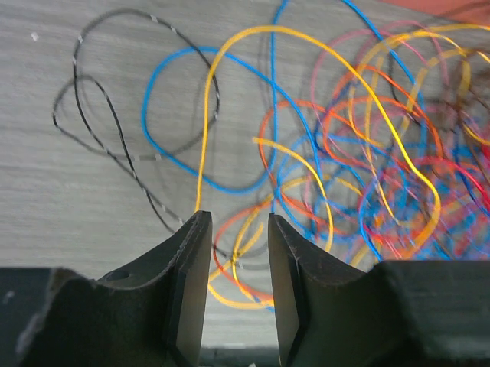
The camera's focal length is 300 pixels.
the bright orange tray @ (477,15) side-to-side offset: right 15.5 cm
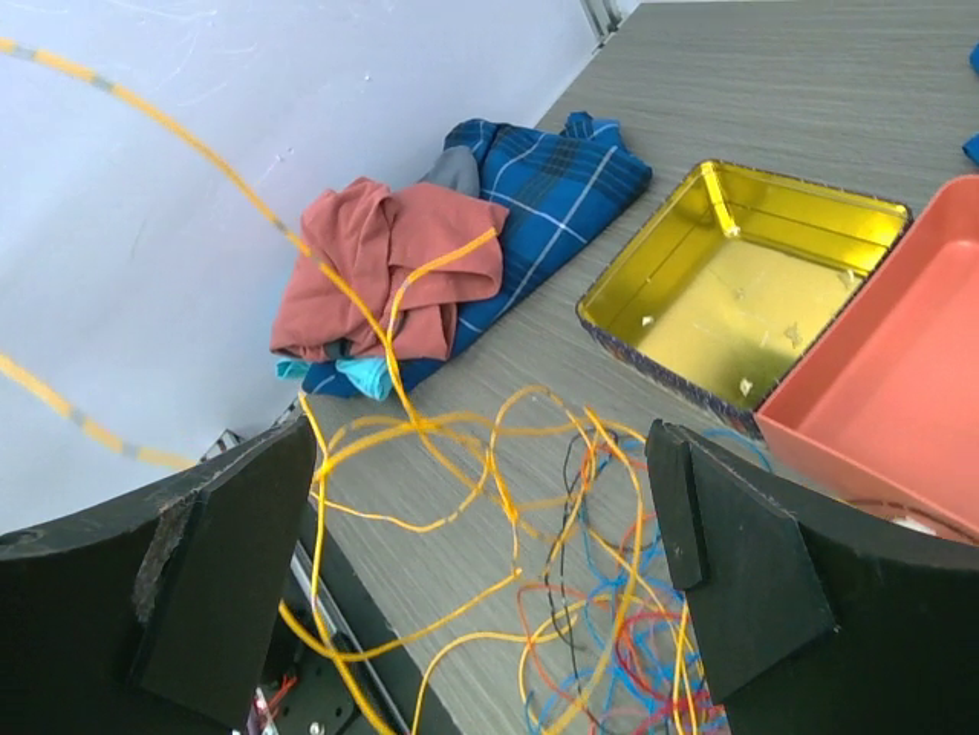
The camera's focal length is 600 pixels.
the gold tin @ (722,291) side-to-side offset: right 18.2 cm
